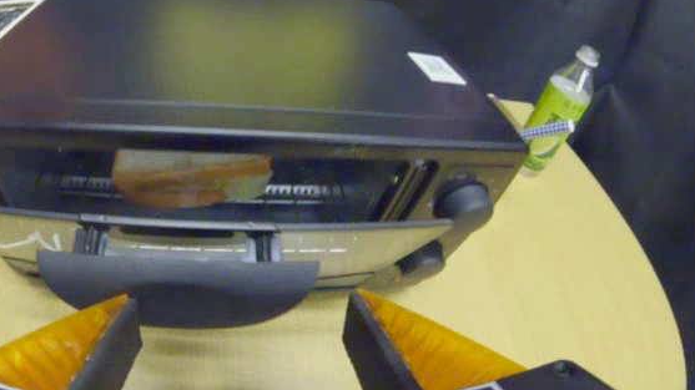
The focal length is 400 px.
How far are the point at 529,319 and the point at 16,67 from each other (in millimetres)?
453

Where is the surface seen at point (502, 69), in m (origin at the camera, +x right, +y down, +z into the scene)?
(0.362, -0.300, 0.811)

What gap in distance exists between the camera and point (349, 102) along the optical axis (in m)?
0.191

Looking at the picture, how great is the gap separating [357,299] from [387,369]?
4.4cm

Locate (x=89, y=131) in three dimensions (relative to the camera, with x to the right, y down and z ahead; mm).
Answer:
(-101, -27, 133)

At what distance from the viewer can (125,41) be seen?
0.188 metres

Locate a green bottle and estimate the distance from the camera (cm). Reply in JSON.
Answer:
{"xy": [557, 111], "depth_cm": 43.2}

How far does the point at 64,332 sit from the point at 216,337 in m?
0.168

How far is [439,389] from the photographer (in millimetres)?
97

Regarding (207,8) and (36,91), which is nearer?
(36,91)

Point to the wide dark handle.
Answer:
[179,288]

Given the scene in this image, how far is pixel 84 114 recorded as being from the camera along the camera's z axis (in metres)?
0.137

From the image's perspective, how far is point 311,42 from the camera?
234 millimetres

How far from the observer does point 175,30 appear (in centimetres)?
21.0

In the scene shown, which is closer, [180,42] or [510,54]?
[180,42]

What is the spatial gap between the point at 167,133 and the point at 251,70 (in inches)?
2.74

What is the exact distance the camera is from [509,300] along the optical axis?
0.348m

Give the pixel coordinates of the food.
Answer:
(190, 176)

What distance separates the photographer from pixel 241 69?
191 millimetres

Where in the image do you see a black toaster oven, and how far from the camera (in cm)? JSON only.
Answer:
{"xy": [222, 67], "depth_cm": 18.8}

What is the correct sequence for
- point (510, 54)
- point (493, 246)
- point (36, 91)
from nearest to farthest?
point (36, 91)
point (493, 246)
point (510, 54)
